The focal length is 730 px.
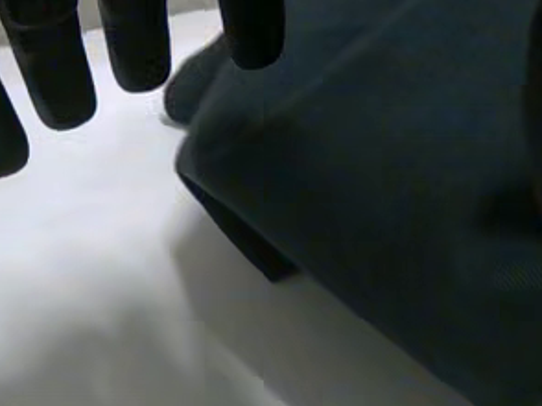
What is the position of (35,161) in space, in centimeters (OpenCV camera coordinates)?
(-11.1, -1.9, 34.6)

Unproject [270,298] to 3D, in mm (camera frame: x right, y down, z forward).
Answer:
(0, 29, 216)

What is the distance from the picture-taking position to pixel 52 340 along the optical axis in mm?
206

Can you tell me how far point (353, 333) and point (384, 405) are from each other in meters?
0.03

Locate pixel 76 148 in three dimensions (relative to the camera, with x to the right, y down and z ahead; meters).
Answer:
(-0.095, -0.026, 0.358)

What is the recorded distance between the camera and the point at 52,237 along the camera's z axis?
26.9cm

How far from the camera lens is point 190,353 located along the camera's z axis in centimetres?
19.5

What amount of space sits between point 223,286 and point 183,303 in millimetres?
14

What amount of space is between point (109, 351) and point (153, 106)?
23.3 centimetres

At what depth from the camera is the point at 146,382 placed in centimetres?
18.6

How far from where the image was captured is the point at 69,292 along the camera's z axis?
231mm

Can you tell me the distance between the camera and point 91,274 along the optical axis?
24.1cm

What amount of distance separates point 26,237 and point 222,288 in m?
0.09

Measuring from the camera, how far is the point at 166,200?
0.29 metres

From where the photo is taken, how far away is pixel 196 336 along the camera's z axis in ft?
0.66

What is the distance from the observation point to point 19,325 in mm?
215
